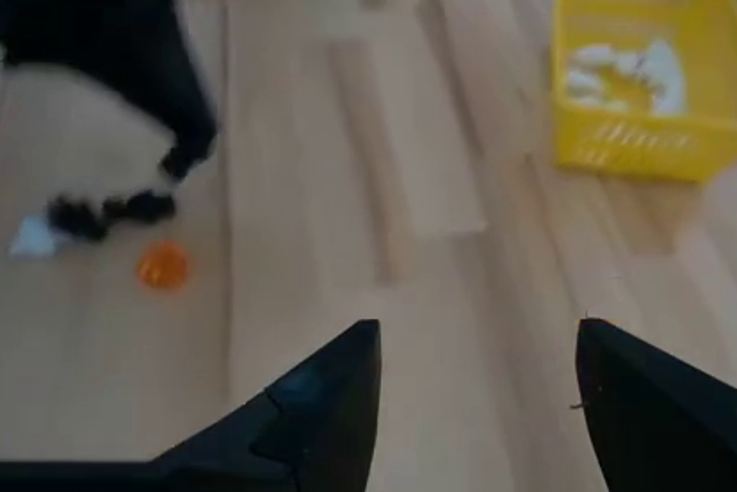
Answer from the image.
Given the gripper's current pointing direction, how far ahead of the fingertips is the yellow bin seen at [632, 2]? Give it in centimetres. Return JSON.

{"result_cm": 32.0}

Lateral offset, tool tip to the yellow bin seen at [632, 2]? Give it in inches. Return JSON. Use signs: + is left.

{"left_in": -5.1}

